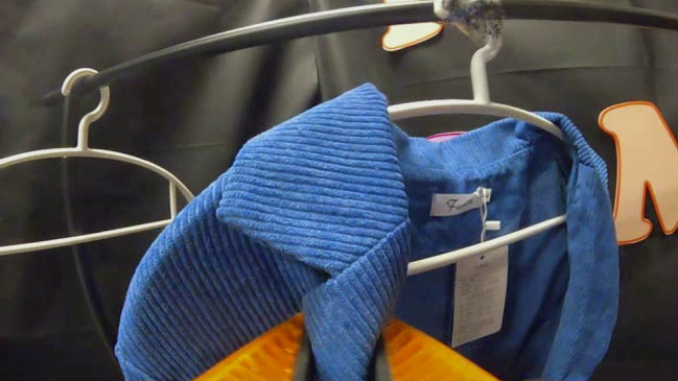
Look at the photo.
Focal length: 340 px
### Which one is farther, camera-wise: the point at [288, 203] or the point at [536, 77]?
Comparing how far the point at [288, 203] and the point at [536, 77] are from the camera, the farther is the point at [536, 77].

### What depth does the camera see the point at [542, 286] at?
Along the camera's viewing axis, the point at [542, 286] is 22.7 cm out.

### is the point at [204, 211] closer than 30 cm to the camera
Yes.

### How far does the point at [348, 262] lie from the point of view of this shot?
The point at [348, 262] is at a depth of 10.2 cm.

